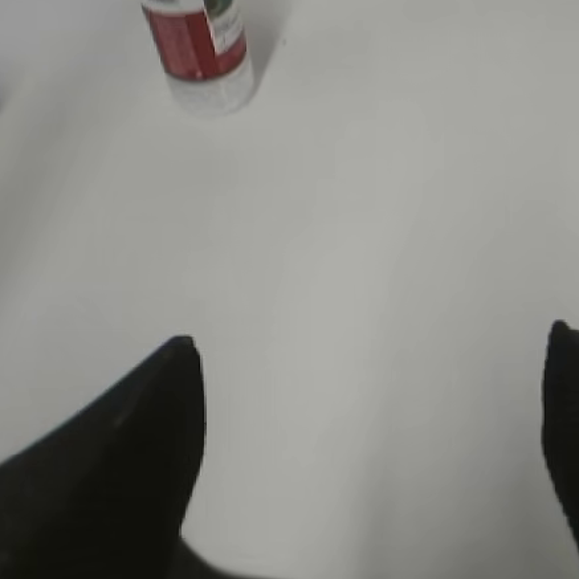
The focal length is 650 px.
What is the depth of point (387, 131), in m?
0.474
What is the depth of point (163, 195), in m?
0.447
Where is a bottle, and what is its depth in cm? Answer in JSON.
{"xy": [192, 24], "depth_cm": 42.1}
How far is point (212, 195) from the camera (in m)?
0.446
